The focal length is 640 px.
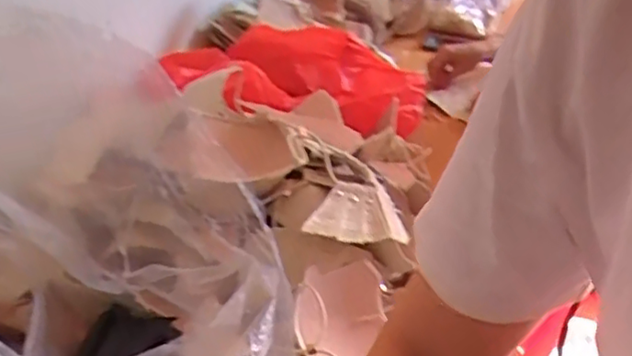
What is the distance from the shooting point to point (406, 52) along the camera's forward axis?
4.326ft

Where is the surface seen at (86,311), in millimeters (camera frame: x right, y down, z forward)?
(-239, 139, 669)

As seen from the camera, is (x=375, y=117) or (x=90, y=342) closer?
(x=90, y=342)

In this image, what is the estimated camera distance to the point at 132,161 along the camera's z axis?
0.675 meters

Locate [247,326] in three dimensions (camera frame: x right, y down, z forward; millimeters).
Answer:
(-59, 128, 555)

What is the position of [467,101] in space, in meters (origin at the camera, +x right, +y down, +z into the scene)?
(0.274, -0.139, 1.162)

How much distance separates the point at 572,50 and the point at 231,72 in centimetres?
64.4

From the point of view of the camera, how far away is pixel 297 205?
719 millimetres

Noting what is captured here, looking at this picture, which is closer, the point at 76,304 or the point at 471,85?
the point at 76,304

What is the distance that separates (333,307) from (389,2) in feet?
2.762

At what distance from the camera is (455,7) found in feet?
4.934

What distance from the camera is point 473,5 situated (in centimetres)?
153.6

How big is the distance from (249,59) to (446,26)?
73.6cm

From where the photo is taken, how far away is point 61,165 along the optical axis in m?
0.753

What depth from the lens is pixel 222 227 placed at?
0.643 m

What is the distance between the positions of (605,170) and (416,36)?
1159 mm

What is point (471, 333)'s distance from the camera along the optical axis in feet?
1.323

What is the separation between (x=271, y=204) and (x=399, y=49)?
70.7 cm

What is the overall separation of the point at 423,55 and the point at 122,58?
847 mm

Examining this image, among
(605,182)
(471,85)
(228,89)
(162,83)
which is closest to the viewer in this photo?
(605,182)

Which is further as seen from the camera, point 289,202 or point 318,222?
point 289,202

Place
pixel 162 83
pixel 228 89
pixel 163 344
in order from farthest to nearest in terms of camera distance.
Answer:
pixel 228 89 → pixel 162 83 → pixel 163 344

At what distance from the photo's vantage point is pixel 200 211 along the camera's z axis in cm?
63.4
